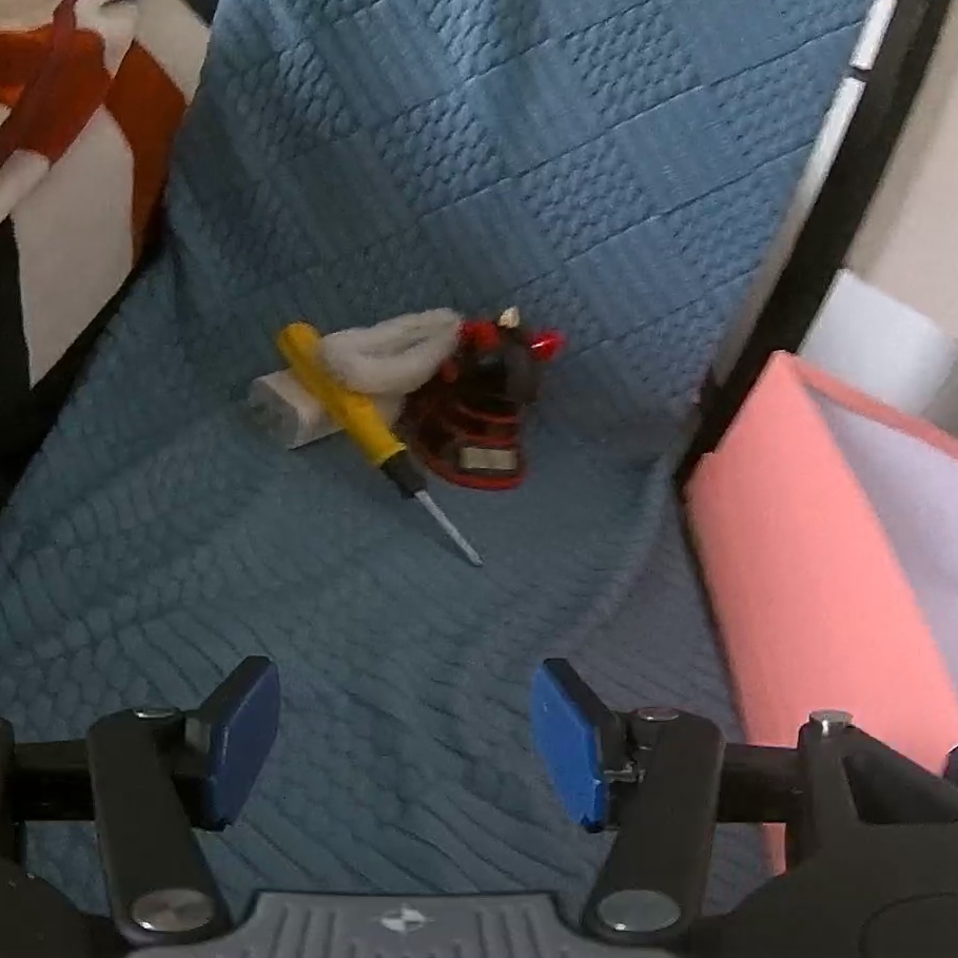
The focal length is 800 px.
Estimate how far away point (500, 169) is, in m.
0.441
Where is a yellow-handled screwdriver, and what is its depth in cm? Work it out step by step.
Pixel: (300, 346)
Opposite edges: (285, 328), (476, 566)
Size in pixels = √((476 − 285)² + (566 − 328)²) = 305 px
True size ≈ 17.1 cm
Depth = focal length × true size / size in pixels = 800 × 17.1 / 305 = 44.9 cm
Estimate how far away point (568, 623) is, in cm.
41.0
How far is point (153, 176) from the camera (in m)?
0.420
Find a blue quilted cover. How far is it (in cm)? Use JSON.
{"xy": [534, 70], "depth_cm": 40.6}
